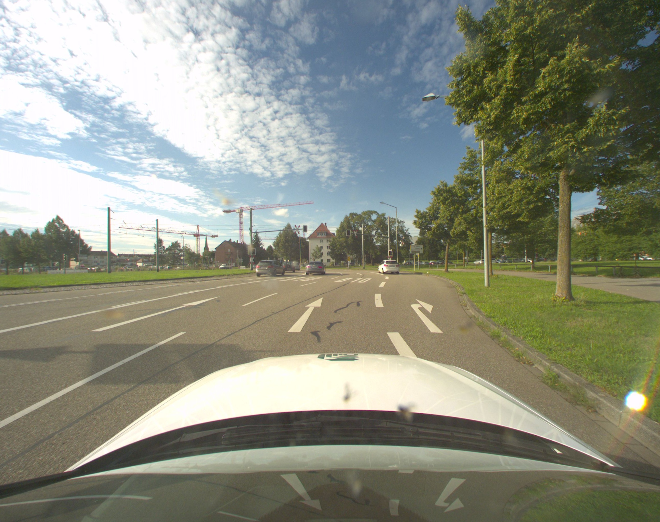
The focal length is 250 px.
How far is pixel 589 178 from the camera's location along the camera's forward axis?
5869mm

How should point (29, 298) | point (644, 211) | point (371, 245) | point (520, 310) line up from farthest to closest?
point (371, 245) → point (644, 211) → point (29, 298) → point (520, 310)

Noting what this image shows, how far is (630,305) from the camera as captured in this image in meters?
6.76

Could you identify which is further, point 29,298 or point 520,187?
point 29,298

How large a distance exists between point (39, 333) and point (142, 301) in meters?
4.41

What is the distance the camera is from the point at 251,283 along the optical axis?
16595 mm

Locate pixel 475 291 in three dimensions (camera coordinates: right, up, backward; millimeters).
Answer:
(5920, -1341, -10422)

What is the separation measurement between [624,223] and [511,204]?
38.9 feet

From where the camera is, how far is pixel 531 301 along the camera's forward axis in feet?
25.1

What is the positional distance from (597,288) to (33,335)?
18.1m

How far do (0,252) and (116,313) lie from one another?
104m

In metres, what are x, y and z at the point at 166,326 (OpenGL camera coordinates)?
(-4.04, -1.59, -5.94)

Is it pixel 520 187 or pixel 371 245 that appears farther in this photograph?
pixel 371 245

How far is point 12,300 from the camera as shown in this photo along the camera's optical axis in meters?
9.98

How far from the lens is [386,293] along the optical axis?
11037mm

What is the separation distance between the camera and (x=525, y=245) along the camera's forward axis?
24416mm

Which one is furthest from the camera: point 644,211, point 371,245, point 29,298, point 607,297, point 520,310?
point 371,245

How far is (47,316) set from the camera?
7.05 m

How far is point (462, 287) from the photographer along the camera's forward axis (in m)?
11.8

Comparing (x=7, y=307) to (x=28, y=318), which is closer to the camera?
(x=28, y=318)

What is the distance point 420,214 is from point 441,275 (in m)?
7.93

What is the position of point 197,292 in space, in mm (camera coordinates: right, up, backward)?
(-6556, -1579, -11805)

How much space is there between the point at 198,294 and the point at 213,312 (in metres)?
4.68
